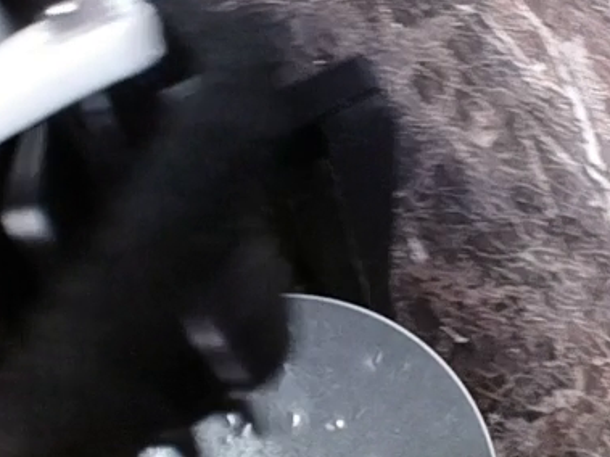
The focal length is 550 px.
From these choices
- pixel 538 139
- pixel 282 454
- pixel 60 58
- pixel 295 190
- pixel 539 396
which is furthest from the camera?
pixel 538 139

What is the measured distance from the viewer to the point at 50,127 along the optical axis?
4.7 cm

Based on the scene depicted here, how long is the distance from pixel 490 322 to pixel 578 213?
5.5cm

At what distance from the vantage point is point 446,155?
0.189 m

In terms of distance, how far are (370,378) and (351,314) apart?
0.042 feet

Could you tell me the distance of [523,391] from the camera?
161 mm

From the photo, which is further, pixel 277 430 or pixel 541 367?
pixel 541 367

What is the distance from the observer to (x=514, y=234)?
18.0 cm

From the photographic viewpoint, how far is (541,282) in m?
0.174

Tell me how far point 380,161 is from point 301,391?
5.3 cm

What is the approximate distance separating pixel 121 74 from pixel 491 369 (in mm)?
151

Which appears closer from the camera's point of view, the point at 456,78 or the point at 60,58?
the point at 60,58

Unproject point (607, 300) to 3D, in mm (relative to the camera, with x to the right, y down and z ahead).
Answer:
(106, 25, 173)

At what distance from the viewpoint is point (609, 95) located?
0.204m

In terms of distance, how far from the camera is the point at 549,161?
0.626 ft

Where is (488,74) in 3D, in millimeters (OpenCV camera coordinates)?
(72, -60, 203)

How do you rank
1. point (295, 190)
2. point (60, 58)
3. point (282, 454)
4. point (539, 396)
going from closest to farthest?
point (60, 58) < point (282, 454) < point (295, 190) < point (539, 396)

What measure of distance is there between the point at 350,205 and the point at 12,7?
0.280 ft

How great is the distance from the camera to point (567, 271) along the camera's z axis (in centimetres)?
17.6

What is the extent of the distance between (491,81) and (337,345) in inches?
5.70

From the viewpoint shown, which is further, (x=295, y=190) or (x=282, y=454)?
(x=295, y=190)

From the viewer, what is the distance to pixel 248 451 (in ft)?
0.304

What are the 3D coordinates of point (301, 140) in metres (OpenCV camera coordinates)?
(-0.001, -0.018, 0.113)
